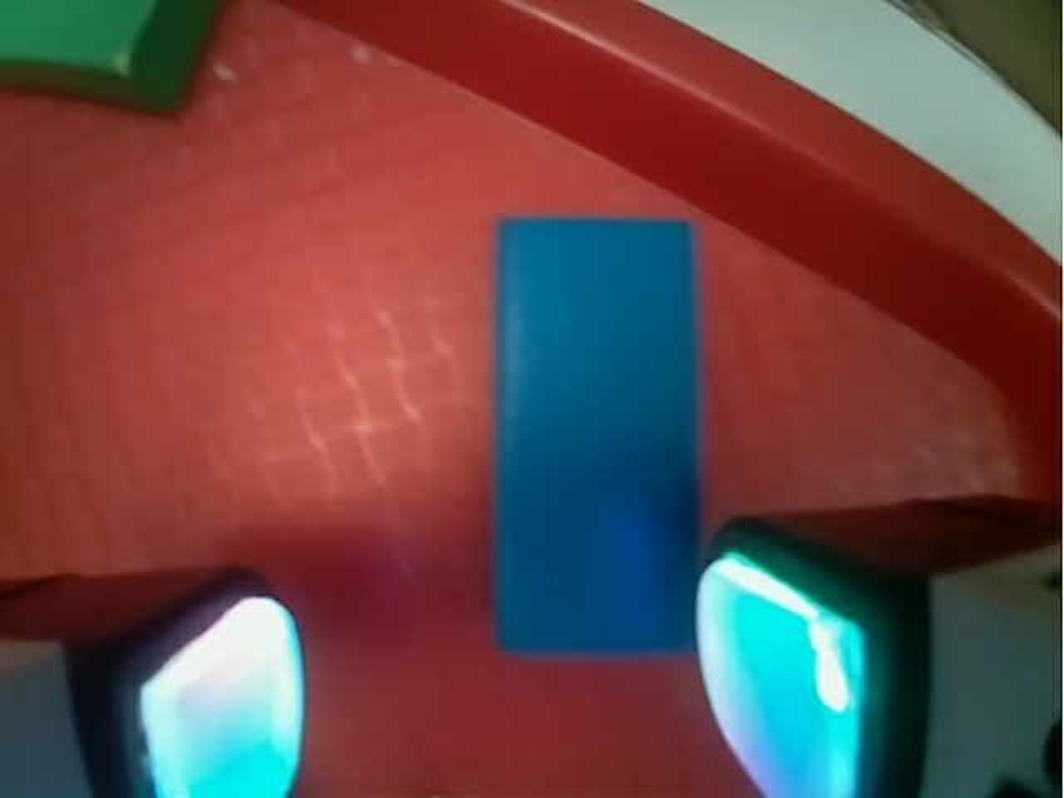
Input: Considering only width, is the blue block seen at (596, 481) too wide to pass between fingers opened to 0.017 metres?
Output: Yes
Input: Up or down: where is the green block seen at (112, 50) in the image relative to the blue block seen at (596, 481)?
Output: up
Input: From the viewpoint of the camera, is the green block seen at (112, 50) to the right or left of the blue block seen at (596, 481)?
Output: left
